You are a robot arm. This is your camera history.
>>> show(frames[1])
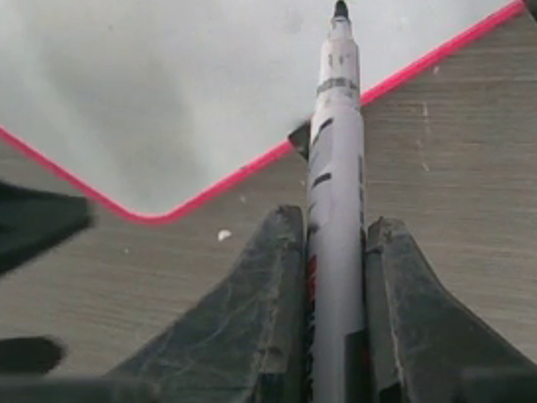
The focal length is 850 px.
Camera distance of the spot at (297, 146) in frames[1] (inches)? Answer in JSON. {"estimate_in": 17.3}
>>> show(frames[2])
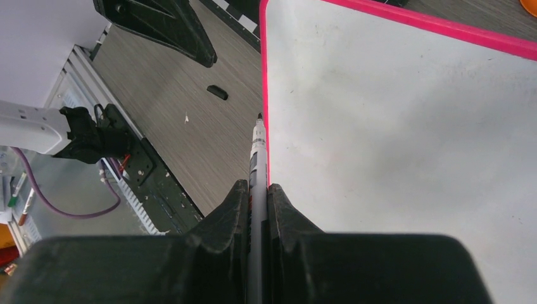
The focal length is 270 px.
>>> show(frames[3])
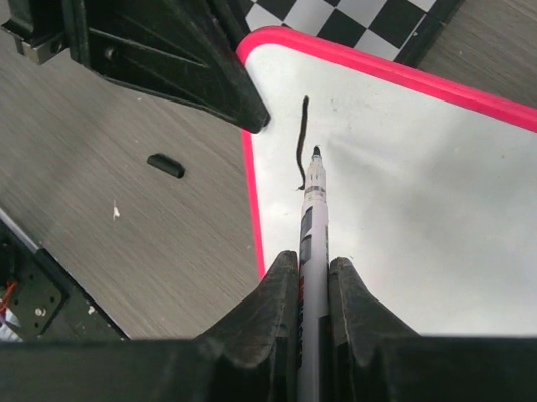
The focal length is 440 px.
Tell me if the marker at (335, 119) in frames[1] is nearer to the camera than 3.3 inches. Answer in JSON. {"estimate": false}
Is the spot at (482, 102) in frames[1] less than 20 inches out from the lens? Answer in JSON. {"estimate": true}
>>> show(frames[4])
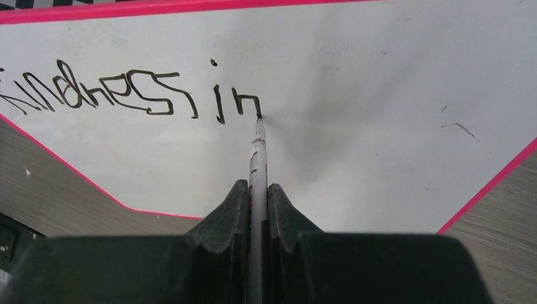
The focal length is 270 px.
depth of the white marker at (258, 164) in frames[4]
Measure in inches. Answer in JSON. {"estimate_in": 5.7}
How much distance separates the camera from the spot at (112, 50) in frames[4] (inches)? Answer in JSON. {"estimate_in": 6.3}
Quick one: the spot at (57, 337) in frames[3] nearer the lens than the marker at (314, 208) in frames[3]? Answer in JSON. {"estimate": false}
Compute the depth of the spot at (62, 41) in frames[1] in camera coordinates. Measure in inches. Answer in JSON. {"estimate_in": 16.5}
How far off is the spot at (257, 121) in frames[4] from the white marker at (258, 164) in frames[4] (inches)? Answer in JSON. {"estimate_in": 2.0}
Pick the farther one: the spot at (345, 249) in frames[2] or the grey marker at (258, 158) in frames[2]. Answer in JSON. {"estimate": "grey marker at (258, 158) in frames[2]"}
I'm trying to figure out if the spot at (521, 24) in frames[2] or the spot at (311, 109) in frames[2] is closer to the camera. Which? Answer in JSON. {"estimate": "spot at (311, 109) in frames[2]"}
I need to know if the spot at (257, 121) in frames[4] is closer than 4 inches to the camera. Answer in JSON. {"estimate": false}
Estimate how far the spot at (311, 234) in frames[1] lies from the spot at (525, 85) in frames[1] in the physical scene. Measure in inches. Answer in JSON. {"estimate_in": 11.6}
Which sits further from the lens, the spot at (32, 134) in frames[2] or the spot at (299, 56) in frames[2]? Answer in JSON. {"estimate": "spot at (32, 134) in frames[2]"}
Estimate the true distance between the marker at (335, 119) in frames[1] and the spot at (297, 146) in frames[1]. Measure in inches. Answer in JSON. {"estimate_in": 11.2}
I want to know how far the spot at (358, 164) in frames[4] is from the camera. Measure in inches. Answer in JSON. {"estimate_in": 8.4}
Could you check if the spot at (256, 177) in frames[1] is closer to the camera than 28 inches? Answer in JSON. {"estimate": true}
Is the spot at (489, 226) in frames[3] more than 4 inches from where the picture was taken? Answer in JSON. {"estimate": true}
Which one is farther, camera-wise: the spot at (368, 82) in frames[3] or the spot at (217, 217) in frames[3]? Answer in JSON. {"estimate": "spot at (217, 217) in frames[3]"}
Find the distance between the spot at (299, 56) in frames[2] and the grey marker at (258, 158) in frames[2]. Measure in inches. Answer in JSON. {"estimate_in": 3.9}
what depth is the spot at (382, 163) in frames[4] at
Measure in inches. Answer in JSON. {"estimate_in": 8.1}
